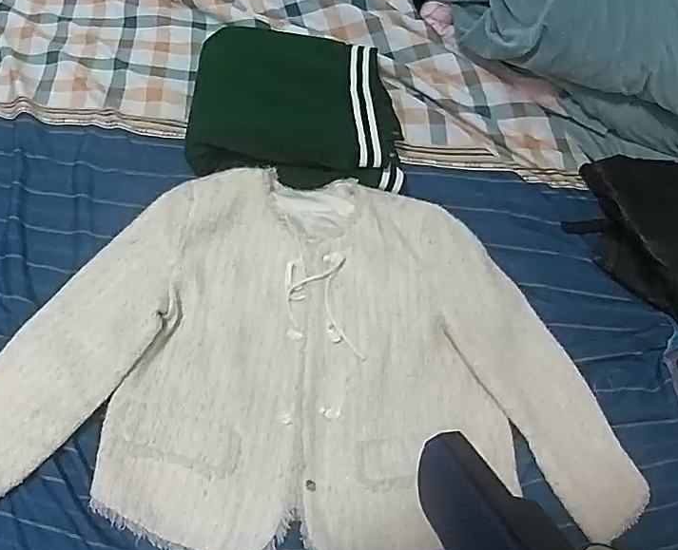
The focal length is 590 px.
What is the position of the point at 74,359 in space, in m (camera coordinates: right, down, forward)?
(-0.358, 0.119, 0.742)

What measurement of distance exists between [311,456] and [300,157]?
472mm

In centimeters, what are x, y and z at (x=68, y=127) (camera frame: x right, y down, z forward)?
(-49.4, -28.1, 99.1)

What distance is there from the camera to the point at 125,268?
82.2 centimetres

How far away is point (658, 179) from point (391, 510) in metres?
0.90

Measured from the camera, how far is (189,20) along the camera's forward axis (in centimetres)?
120.2

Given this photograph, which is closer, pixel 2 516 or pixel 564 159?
pixel 2 516

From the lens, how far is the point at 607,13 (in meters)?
0.97

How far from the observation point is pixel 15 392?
2.299 ft

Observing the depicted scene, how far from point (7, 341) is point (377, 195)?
2.082 ft

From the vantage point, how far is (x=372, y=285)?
2.972 feet

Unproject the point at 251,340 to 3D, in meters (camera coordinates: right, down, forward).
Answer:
(-0.123, 0.093, 0.826)

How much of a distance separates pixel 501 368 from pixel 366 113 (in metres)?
0.48

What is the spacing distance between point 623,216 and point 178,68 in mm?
945

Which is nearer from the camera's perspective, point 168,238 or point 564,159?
point 168,238

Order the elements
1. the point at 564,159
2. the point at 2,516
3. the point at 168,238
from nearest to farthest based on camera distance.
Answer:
the point at 2,516
the point at 168,238
the point at 564,159

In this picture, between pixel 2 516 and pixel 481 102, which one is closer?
pixel 2 516

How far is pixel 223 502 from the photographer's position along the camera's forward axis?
69.9 centimetres

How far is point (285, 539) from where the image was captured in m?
0.70

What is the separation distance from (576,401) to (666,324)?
12.43 inches

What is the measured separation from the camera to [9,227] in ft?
2.77

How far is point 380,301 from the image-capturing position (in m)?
0.90

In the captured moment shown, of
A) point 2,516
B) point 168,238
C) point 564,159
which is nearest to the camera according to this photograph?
point 2,516
